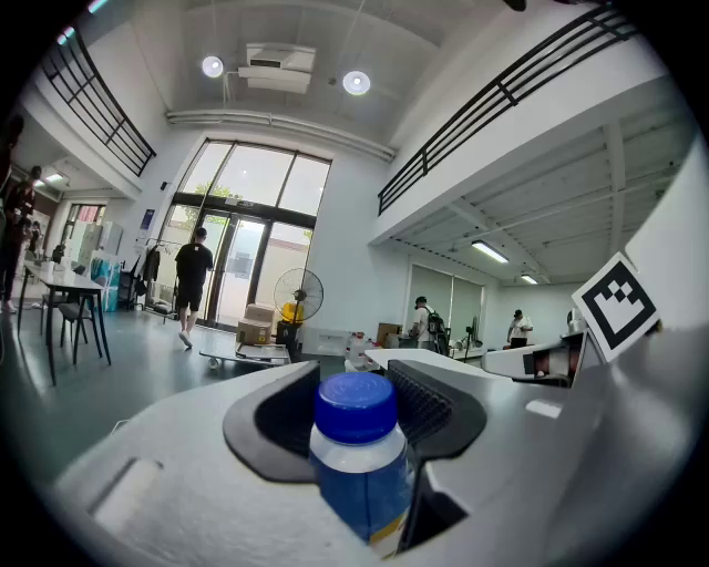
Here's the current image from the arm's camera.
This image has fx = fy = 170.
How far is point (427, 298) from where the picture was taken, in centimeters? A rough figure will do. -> roughly 436 cm
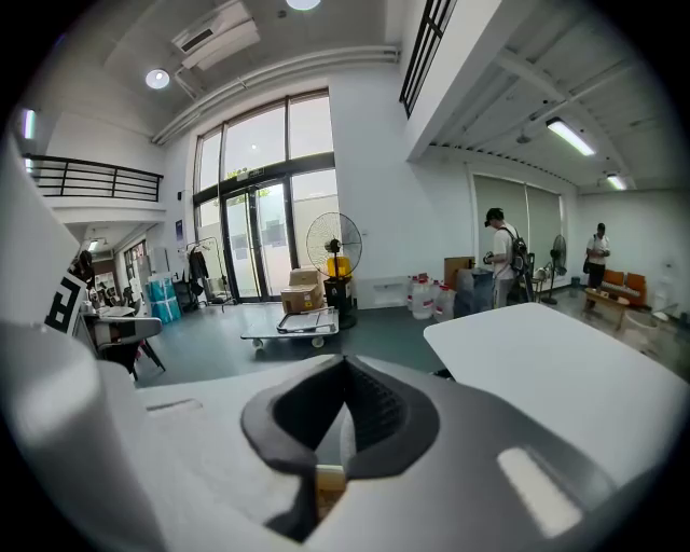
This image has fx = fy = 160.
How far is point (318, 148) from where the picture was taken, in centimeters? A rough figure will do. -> roughly 270 cm
